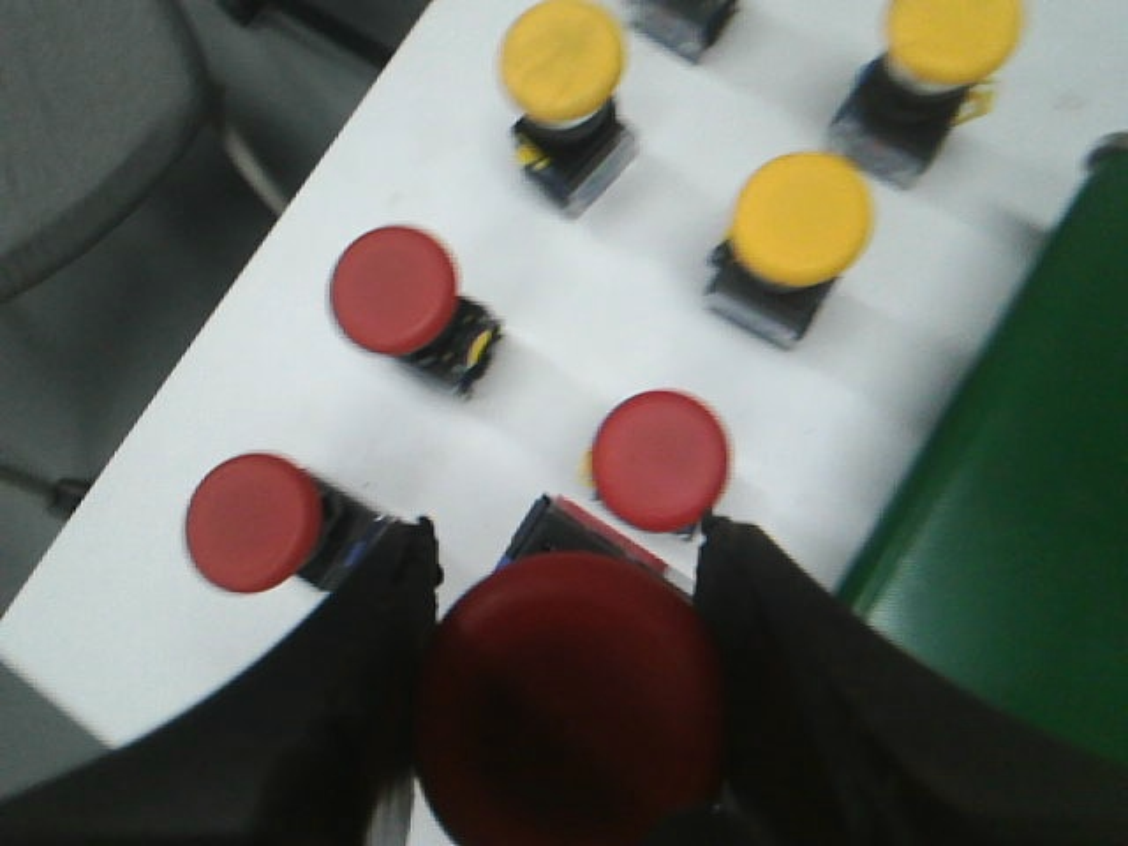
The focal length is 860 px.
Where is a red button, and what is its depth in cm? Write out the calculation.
Location: (568, 697)
Endpoints: (422, 698), (719, 698)
Apparent span = 719 - 422 = 297 px
Physical span ~ 3.6 cm
Distance from the camera = focal length * physical span / apparent span = 860 * 3.6 / 297 = 10.4 cm
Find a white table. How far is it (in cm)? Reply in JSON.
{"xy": [531, 337], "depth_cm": 32.1}
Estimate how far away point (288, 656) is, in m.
0.083
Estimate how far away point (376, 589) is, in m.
0.099
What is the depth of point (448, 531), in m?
0.309
